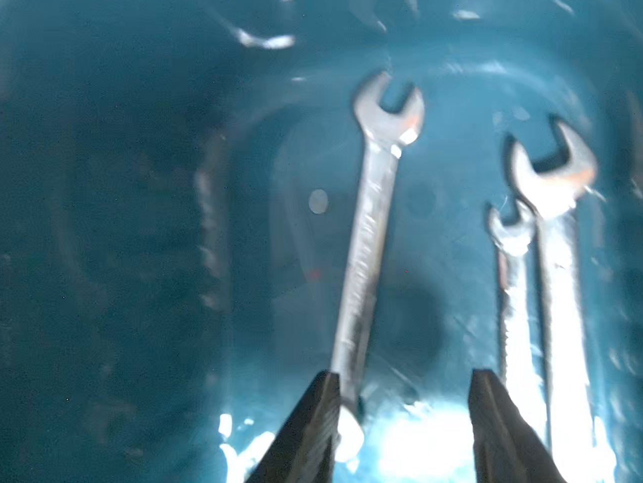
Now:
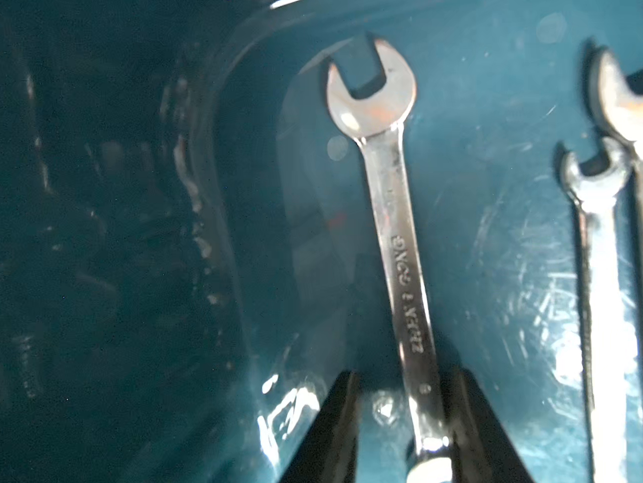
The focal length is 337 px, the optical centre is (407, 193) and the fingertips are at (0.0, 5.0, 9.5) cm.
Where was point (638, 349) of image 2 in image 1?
[541, 363]
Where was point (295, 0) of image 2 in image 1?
[310, 79]
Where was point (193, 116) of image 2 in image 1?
[217, 156]
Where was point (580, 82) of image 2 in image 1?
[502, 161]
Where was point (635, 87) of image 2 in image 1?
[536, 167]
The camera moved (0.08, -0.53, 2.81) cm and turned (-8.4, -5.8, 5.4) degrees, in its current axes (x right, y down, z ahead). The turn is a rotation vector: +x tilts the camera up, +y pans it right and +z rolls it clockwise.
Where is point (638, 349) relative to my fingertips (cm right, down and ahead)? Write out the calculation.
In image 1: (541, 363)
Lens distortion: small
Corrected for the turn = (541, 363) rotated by (8.4, 5.8, -5.4) degrees = (586, 297)
Disparity in x = 586 - 638 = -52 px
Pixels from centre = 586 - 407 = 179 px
Depth = (focal length · move right - pixels from centre · move ahead) / disparity = (337 · 0.08 - 179 · 2.81) / (-52) = (26.96 - 502.99) / (-52) = -476.03 / (-52) = 9.2 cm
Right of the camera ≈ 6.3 cm
Down from the camera ≈ 4.0 cm
Offset = (right, down, depth) - fingertips = (6.3, 4.0, 9.2) - (0.0, 5.0, 9.5) = (6.3, -1.0, -0.3) cm
Between the fingers? no
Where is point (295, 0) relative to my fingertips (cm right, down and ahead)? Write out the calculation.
In image 1: (310, 79)
Lens distortion: small
Corrected for the turn = (310, 79) rotated by (8.4, 5.8, -5.4) degrees = (328, 33)
Disparity in x = 328 - 295 = 33 px
Pixels from centre = 328 - 407 = -79 px
Depth = (focal length · move right - pixels from centre · move ahead) / disparity = (337 · 0.08 - (-79) · 2.81) / 33 = (26.96 - (-221.99)) / 33 = 248.95 / 33 = 7.5 cm
Right of the camera ≈ -2.5 cm
Down from the camera ≈ -4.0 cm
Offset = (right, down, depth) - fingertips = (-2.5, -4.0, 7.5) - (0.0, 5.0, 9.5) = (-2.5, -9.0, -2.0) cm
Between the fingers? no
